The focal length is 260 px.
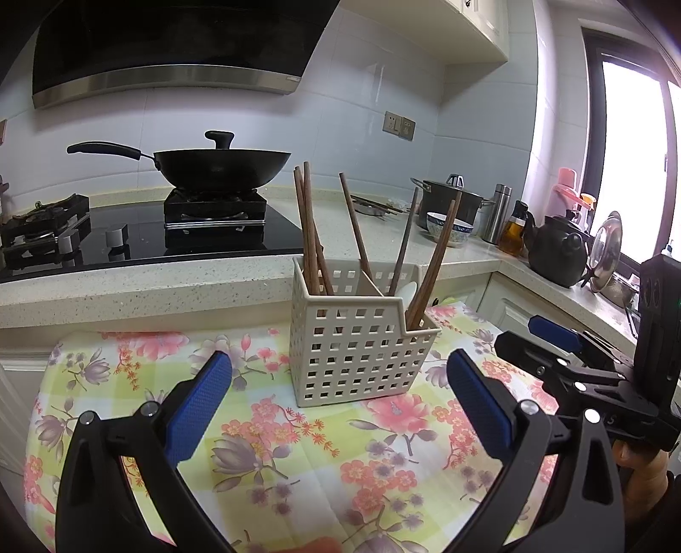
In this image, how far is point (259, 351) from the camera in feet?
1.098

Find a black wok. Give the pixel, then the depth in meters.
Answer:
(217,163), 0.384 meters

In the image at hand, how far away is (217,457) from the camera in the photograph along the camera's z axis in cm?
18.6

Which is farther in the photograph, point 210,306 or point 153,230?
point 153,230

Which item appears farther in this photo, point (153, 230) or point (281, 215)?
point (281, 215)

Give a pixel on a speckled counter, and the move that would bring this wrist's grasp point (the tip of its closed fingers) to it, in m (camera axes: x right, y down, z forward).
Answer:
(170,280), offset (-0.206, -0.034, 0.142)

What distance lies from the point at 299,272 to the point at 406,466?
223mm

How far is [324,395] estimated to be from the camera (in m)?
0.264

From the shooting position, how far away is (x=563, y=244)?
0.517 metres

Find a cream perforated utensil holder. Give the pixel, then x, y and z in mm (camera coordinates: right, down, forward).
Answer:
(357, 353), at (17, 69, 241)

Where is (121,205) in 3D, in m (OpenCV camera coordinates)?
(-0.618, -0.211, 0.531)

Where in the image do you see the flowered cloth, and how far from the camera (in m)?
(323, 459), 0.211 m

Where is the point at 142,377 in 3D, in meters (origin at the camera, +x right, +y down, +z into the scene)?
(-0.240, 0.119, 0.237)

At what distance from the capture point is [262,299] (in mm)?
333

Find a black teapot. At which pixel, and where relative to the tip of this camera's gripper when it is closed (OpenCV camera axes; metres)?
[553, 251], offset (0.605, -0.115, 0.426)

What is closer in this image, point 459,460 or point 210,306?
point 459,460

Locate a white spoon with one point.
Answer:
[406,293]

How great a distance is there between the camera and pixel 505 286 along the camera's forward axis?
2.239ft

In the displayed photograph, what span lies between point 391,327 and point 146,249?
364 mm

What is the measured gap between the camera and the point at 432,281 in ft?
0.932

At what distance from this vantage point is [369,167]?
100.7cm

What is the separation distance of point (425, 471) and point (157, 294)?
1.158 ft

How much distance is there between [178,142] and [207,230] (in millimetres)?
459
